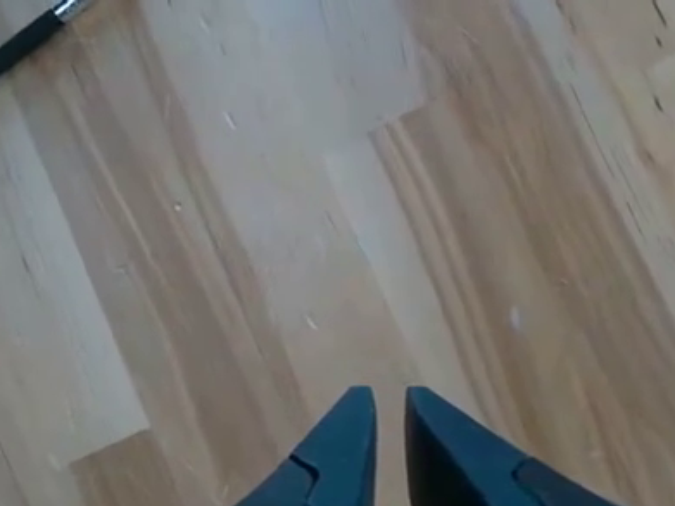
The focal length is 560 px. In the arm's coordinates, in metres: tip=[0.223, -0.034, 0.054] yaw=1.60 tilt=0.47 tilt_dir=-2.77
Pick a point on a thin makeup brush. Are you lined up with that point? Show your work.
Thin makeup brush: at (31, 37)
Going straight down, the gripper lands at: (412, 389)
Gap right in the image: about -0.129 m
Gap up in the image: about 0.119 m
Image right, in the arm's axes = (cos(yaw), sin(yaw)) = (cos(1.60), sin(1.60)) = (-0.029, 1.000)
Image up, in the arm's axes = (-sin(yaw), cos(yaw)) = (-1.000, -0.029)
Move = gap right * image right + gap up * image up = -0.129 * (-0.029, 1.000) + 0.119 * (-1.000, -0.029) = (-0.115, -0.132) m
New position = tip + move = (0.223, -0.034) + (-0.115, -0.132) = (0.108, -0.166) m
Distance to move = sqrt((-0.115)^2 + (-0.132)^2) = 0.175 m
Lined up (within 0.02 m)? 0.175 >= 0.02, so no
